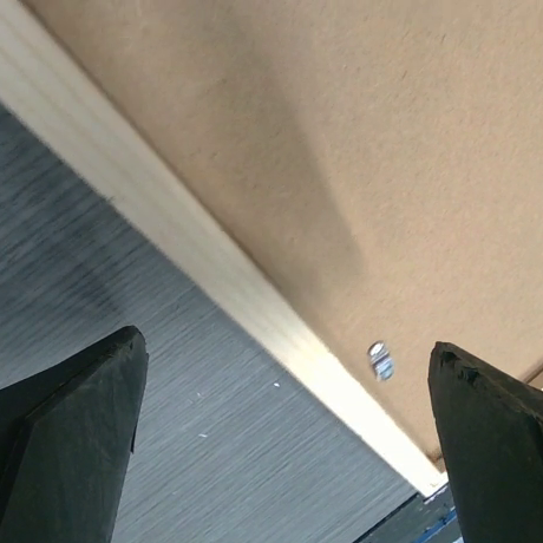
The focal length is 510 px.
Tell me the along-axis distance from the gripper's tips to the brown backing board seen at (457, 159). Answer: The brown backing board seen at (457, 159) is 6.5 cm ahead.
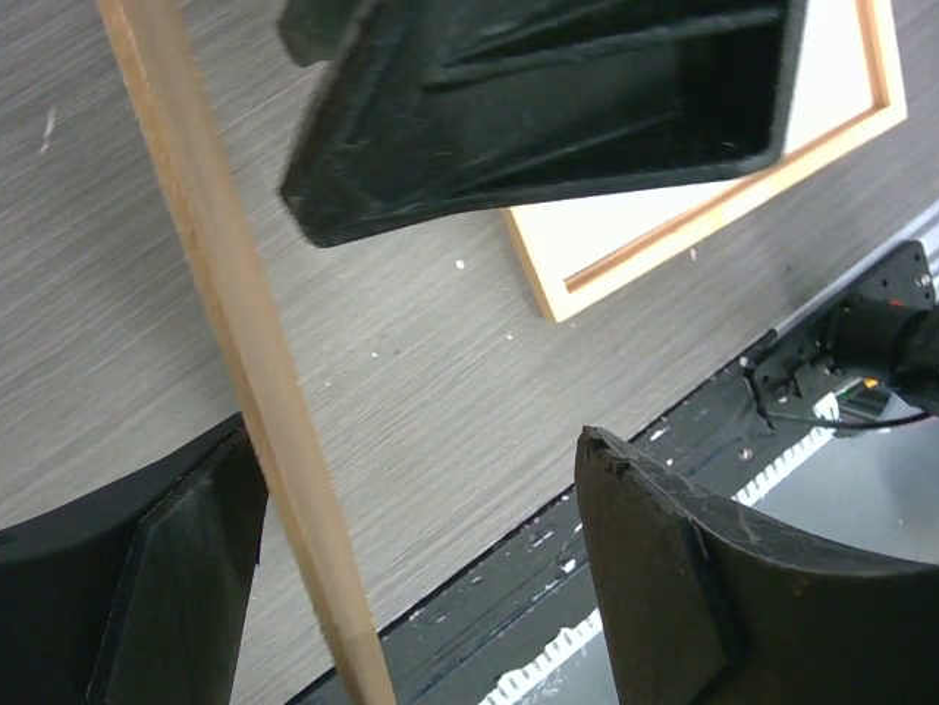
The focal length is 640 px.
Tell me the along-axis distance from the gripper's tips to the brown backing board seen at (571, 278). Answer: The brown backing board seen at (571, 278) is 23.8 cm ahead.
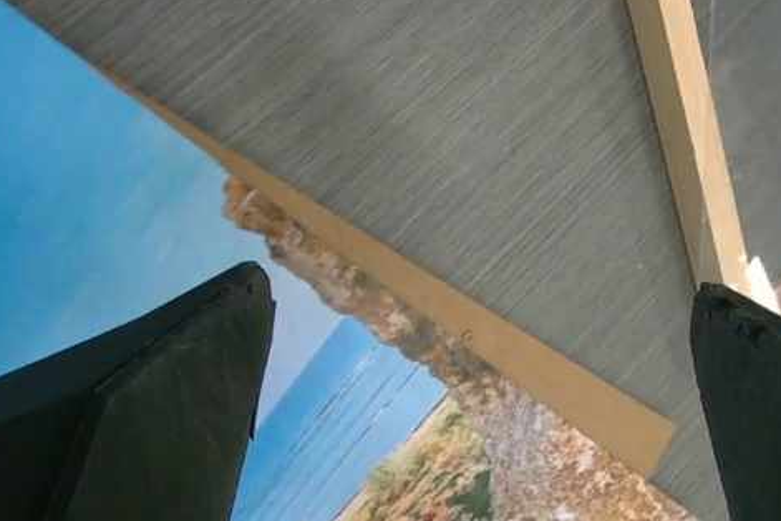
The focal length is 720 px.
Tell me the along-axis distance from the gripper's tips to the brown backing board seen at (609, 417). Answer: The brown backing board seen at (609, 417) is 4.6 cm ahead.
